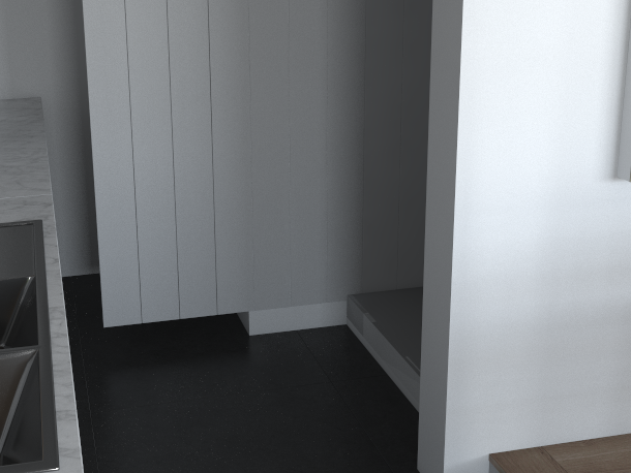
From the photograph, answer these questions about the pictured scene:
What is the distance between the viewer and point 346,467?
9.55 ft

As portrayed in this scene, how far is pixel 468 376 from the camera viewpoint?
8.68 ft

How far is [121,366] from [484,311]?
1529mm

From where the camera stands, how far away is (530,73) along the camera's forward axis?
7.89 feet

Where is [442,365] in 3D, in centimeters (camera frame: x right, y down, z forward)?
(35, 36, 265)

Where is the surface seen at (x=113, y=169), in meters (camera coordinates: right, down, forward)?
(-0.76, -0.25, 3.37)

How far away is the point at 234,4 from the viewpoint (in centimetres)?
331

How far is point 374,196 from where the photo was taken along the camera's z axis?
12.3 feet

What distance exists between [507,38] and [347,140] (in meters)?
1.32

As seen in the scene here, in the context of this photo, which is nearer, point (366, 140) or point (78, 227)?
point (366, 140)

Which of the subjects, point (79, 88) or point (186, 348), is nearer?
point (186, 348)

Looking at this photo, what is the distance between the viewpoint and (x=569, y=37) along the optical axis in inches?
94.7

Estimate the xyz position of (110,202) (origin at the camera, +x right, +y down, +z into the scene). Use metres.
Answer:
(-0.78, -0.13, 3.41)

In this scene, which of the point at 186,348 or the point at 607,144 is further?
the point at 186,348

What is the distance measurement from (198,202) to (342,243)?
2.07 feet

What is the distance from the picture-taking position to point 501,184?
2.48 meters

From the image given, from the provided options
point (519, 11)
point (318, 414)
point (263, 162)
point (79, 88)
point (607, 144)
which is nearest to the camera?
point (519, 11)

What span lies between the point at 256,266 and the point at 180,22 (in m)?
1.03

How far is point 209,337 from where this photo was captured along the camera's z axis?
12.3ft

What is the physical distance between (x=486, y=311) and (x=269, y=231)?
4.10 ft

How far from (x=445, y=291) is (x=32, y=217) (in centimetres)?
114

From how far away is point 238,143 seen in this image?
3.49 m

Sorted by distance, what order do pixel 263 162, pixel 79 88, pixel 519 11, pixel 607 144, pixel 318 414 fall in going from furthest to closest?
pixel 79 88, pixel 263 162, pixel 318 414, pixel 607 144, pixel 519 11
